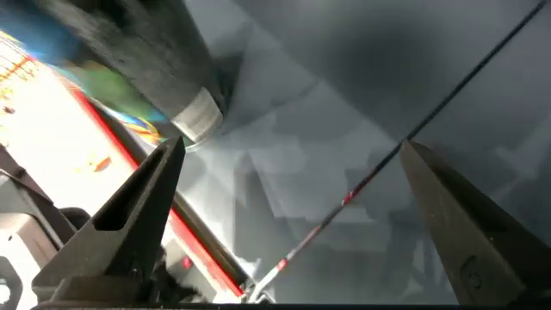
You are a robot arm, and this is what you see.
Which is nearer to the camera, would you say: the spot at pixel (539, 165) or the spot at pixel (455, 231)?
the spot at pixel (455, 231)
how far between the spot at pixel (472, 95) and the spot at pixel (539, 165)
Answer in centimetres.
5.9 centimeters
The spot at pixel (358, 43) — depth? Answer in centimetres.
20.5 centimeters
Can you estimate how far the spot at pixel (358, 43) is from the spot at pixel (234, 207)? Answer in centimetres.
14.7 centimeters
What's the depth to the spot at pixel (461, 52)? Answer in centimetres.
19.6 centimeters
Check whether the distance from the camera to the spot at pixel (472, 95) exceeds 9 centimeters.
yes
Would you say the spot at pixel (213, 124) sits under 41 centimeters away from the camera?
yes
